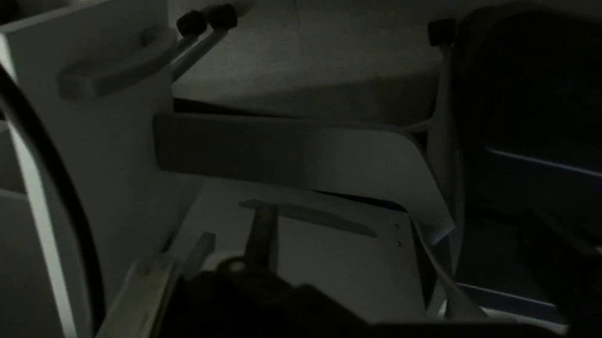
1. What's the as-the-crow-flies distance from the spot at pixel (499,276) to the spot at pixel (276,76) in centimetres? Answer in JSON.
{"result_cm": 66.5}
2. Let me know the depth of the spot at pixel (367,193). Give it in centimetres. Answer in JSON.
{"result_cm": 35.9}
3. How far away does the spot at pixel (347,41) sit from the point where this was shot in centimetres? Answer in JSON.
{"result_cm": 100.9}
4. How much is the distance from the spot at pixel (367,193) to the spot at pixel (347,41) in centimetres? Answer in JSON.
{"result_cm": 72.3}
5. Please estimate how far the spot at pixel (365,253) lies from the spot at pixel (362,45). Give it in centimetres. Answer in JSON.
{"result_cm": 66.1}
